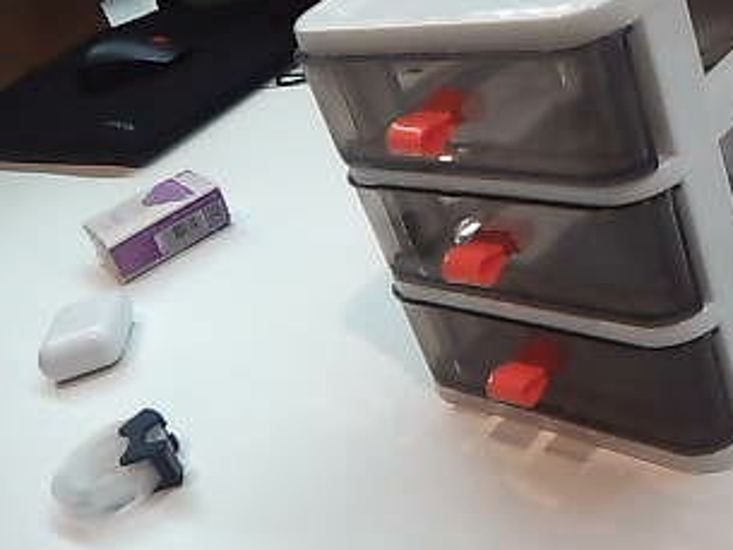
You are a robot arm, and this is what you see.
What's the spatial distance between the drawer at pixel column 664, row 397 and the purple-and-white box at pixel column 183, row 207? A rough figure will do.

About 14 inches

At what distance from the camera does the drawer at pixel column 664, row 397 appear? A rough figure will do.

About 13 inches

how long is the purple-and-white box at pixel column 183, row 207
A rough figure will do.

About 3 inches

